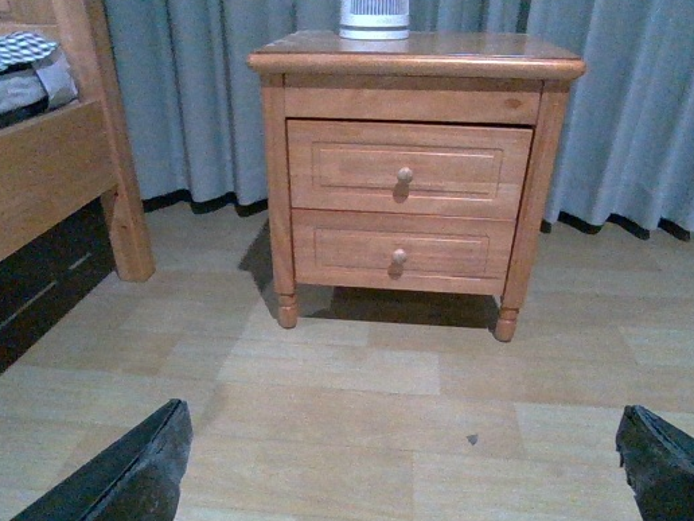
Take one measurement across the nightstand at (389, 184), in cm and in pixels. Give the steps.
Actual span ≈ 42.1 cm
Edge pixels: (269, 183), (547, 187)
Apparent span = √((547 - 269)² + (187 - 183)²) = 278 px
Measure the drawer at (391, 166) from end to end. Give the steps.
Actual span ≈ 35.3 cm
Edge pixels: (290, 161), (524, 174)
Apparent span = √((524 - 290)² + (174 - 161)²) = 234 px
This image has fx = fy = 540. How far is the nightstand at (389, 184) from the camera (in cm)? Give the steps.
Distance from the camera = focal length × actual span / apparent span = 540 × 42.1 / 278 = 81.8 cm
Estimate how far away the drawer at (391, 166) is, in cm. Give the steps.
Distance from the camera = focal length × actual span / apparent span = 540 × 35.3 / 234 = 81.5 cm
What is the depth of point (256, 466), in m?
0.73
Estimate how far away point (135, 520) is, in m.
0.08
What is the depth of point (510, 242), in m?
0.85
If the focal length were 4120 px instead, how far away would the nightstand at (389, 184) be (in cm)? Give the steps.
Distance from the camera = focal length × actual span / apparent span = 4120 × 42.1 / 278 = 623.9 cm
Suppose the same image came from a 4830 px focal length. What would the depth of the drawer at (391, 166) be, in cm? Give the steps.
Distance from the camera = focal length × actual span / apparent span = 4830 × 35.3 / 234 = 728.6 cm
